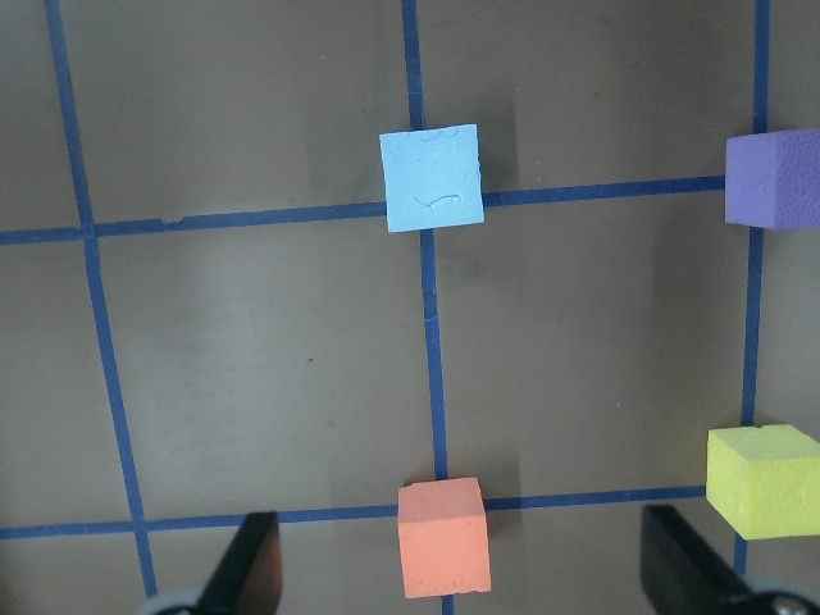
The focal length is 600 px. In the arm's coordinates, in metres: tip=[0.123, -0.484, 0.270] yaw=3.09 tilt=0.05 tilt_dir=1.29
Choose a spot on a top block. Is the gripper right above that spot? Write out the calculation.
Top block: pixel (773, 167)
Where the gripper would land: (433, 325)
Gap right in the picture ~ 0.205 m
Gap up in the picture ~ 0.106 m
Picture right, in the arm's axes = (cos(yaw), sin(yaw)) = (cos(3.09), sin(3.09)) = (-0.999, 0.052)
Picture up, in the arm's axes = (-sin(yaw), cos(yaw)) = (-0.052, -0.999)
Move = gap right * picture right + gap up * picture up = 0.205 * (-0.999, 0.052) + 0.106 * (-0.052, -0.999) = (-0.210, -0.095) m
New position = tip + move = (0.123, -0.484) + (-0.210, -0.095) = (-0.087, -0.579) m
Distance to move = sqrt((-0.210)**2 + (-0.095)**2) = 0.230 m
Lined up (within 0.02 m)? 0.230 >= 0.02, so no
